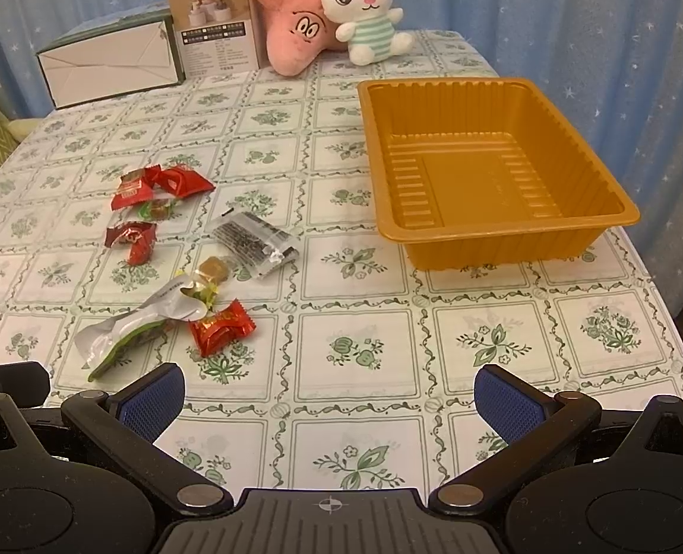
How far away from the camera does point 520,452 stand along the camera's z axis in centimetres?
6.9

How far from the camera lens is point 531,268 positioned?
1.154 feet

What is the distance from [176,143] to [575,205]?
0.472 meters

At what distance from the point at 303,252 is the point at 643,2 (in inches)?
35.30

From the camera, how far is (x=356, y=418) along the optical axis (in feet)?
0.912

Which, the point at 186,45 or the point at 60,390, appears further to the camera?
the point at 186,45

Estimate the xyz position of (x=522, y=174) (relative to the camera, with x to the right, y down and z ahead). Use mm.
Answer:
(195, -109, 442)

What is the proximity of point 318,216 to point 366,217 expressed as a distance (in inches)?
1.80

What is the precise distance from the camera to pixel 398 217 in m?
0.379

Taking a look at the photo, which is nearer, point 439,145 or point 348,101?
point 439,145

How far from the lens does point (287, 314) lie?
33.9 centimetres

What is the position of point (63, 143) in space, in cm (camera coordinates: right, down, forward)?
(-43.0, -20.5, 57.1)

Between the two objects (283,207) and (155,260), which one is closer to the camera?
(155,260)

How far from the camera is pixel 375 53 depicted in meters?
0.628

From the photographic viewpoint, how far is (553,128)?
1.323ft

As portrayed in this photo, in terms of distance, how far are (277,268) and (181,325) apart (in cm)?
9.3

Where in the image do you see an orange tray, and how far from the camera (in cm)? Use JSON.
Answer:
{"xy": [497, 231], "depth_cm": 29.4}

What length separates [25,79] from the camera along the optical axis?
1.090 meters
